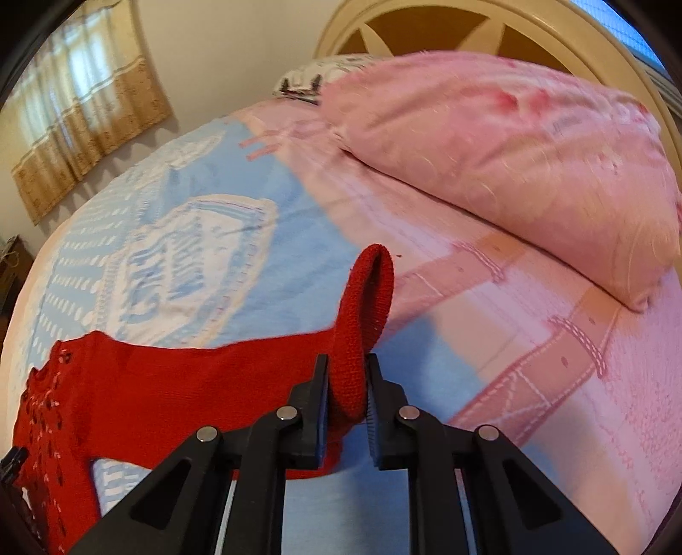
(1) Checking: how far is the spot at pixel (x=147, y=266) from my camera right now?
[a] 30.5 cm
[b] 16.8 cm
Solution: a
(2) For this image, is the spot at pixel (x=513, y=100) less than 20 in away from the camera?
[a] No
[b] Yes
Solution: b
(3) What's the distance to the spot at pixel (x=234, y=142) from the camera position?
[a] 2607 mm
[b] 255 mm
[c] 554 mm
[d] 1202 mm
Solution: c
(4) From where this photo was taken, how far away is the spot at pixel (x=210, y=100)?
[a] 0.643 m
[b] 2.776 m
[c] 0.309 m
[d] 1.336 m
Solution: d
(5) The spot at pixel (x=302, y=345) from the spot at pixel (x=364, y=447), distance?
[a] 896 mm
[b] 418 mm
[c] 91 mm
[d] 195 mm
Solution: c
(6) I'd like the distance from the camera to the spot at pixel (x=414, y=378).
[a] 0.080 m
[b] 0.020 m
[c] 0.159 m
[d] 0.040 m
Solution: c
